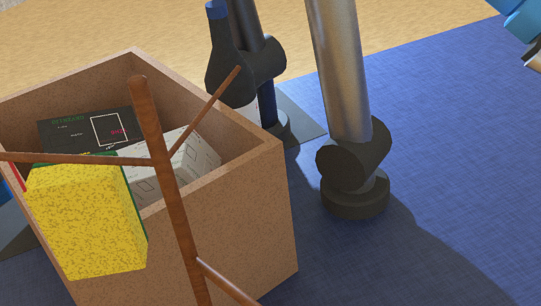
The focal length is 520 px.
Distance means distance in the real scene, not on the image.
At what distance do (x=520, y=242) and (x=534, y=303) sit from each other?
0.330 feet

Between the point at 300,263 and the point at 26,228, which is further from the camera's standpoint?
the point at 26,228

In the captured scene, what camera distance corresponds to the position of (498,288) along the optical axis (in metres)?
0.657

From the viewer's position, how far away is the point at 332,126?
0.718 metres

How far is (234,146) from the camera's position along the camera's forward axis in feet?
2.172

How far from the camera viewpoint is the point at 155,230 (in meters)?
0.522

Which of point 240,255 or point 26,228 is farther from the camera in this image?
point 26,228

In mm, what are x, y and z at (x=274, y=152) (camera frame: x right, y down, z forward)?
(4, 0, 582)

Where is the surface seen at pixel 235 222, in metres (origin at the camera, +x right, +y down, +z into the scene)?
(-0.040, 0.080, 0.592)

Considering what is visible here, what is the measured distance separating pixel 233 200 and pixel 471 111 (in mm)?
586

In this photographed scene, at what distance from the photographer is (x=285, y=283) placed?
2.301 ft

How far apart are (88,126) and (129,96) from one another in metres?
0.121

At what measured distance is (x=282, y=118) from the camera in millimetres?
955

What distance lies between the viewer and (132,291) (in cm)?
53.8

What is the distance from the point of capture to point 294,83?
1125 mm

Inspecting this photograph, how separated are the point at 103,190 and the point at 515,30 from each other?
1.317 feet

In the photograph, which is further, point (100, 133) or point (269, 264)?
point (100, 133)
